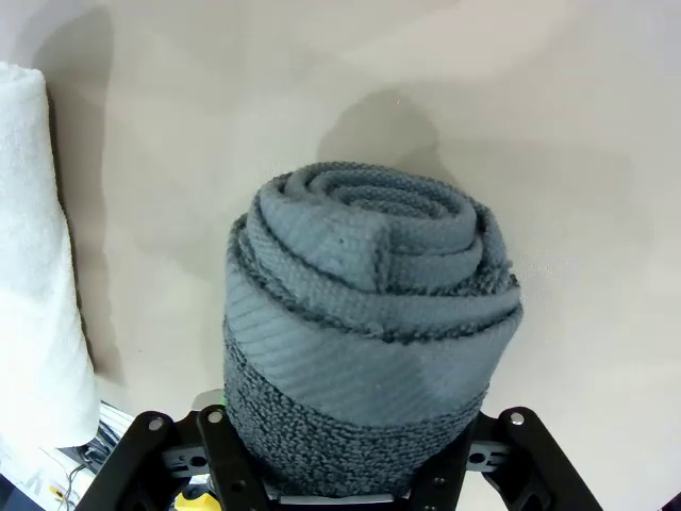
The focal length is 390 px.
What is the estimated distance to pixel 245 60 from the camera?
11.6 centimetres

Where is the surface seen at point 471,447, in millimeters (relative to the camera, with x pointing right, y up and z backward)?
(36, -52, -96)

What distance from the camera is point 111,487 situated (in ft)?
0.233

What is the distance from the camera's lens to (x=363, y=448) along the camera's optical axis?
78 millimetres

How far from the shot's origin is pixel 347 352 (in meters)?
0.068

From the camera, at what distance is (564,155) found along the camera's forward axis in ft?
0.364

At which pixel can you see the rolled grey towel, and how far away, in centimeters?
(367,320), 6.8 centimeters

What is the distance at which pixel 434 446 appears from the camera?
0.085 m

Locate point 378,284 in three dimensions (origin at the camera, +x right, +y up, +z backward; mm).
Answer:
(7, -4, -70)

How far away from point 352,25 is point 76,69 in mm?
122

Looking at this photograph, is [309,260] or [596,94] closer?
[309,260]

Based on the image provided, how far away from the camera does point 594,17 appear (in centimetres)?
8.6

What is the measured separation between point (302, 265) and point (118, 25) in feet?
0.432

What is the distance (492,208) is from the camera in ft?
0.409

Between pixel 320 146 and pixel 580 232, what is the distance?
3.85 inches

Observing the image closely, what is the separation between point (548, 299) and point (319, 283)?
108 millimetres

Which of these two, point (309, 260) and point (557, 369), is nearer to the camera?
point (309, 260)

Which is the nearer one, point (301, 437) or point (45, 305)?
point (301, 437)
